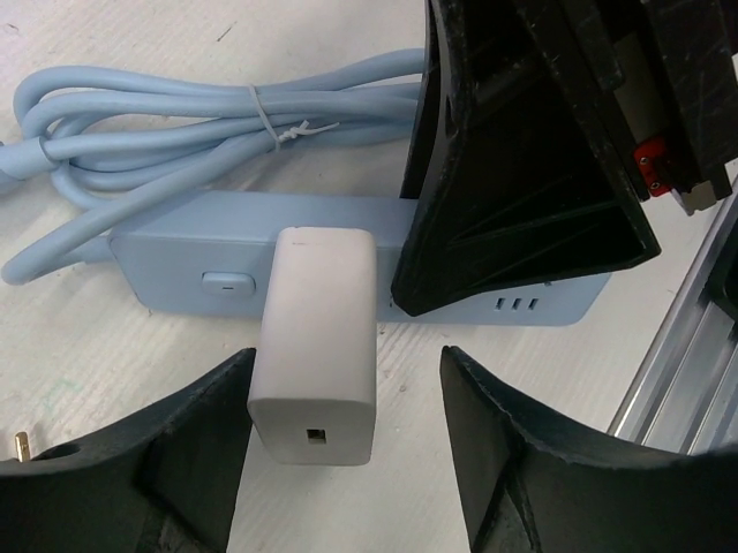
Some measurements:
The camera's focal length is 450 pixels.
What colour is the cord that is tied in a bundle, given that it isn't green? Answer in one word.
Blue
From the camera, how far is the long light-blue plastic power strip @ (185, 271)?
16.1 centimetres
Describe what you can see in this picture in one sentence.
Black gripper fingers are around a white rectangular block by a light-blue power strip with a bundled cord, on a pale, wood-grained surface, with another black gripper-like part reaching in from the upper right.
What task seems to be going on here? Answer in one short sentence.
A white plug block seems to be being plugged into or removed from a power strip.
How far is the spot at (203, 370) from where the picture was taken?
18.9 centimetres
